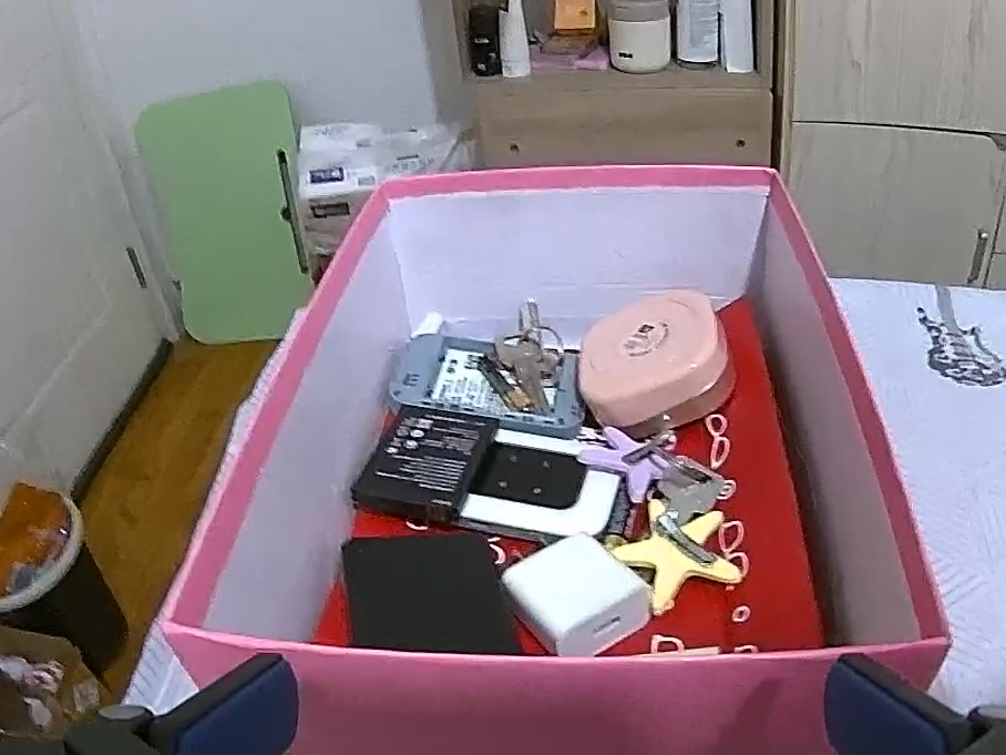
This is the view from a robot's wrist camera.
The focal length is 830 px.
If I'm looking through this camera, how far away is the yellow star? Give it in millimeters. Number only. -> 326
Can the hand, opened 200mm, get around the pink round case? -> Yes
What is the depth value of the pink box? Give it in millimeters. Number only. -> 219
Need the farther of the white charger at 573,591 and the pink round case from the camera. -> pink round case
